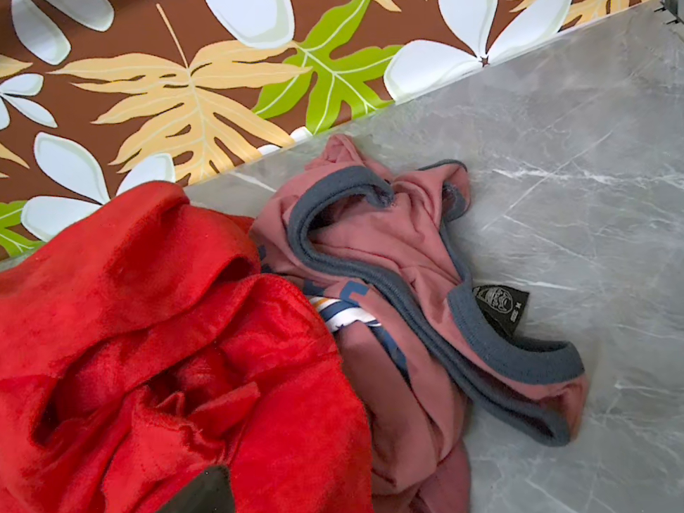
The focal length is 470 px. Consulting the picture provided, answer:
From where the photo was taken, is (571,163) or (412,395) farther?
(571,163)

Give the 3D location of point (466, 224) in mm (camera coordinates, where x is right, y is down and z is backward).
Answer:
(100, -23, -368)

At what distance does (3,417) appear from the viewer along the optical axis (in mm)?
230

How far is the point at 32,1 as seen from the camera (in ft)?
1.70

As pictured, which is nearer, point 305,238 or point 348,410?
point 348,410

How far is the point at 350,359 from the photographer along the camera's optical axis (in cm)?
28.1

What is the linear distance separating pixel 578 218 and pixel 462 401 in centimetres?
15.0

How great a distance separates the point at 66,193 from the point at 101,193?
0.04m

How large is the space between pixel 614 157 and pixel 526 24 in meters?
0.23

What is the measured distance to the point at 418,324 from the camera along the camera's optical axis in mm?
281

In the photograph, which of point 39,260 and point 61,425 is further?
point 39,260

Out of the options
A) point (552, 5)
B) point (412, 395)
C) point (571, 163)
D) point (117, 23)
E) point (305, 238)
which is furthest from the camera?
point (117, 23)

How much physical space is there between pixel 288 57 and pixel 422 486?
0.43m

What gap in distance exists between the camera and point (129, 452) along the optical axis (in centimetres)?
24.1

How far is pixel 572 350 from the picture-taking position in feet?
0.81

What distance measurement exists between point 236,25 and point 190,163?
188 millimetres

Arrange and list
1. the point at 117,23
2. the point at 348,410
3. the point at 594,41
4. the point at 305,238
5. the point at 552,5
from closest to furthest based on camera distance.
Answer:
the point at 348,410
the point at 305,238
the point at 594,41
the point at 552,5
the point at 117,23

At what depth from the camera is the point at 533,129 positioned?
1.284ft

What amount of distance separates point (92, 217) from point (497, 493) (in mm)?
286

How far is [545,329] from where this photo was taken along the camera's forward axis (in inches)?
11.18

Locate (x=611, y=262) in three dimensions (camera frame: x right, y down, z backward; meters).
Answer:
(0.178, 0.005, -0.285)

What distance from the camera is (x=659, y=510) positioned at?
0.671ft

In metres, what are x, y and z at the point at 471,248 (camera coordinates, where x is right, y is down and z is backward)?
(0.101, -0.006, -0.353)
